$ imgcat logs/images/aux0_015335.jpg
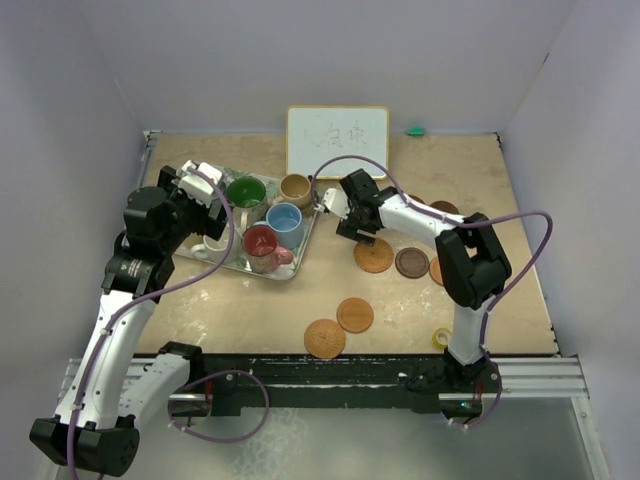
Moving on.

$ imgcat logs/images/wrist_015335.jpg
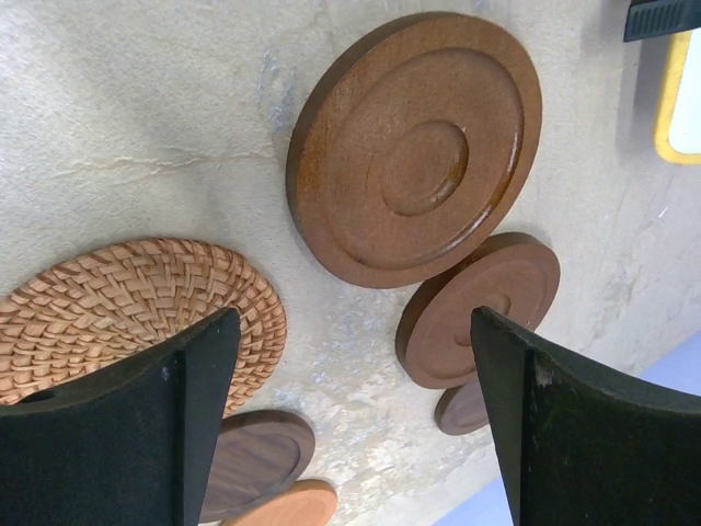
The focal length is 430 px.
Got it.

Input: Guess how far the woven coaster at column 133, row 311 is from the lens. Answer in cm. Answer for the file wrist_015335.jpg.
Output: Around 15.2 centimetres.
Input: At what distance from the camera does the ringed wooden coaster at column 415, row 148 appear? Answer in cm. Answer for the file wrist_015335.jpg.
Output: Around 16.2 centimetres.
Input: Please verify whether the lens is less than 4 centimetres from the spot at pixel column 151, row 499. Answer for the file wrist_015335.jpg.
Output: No.
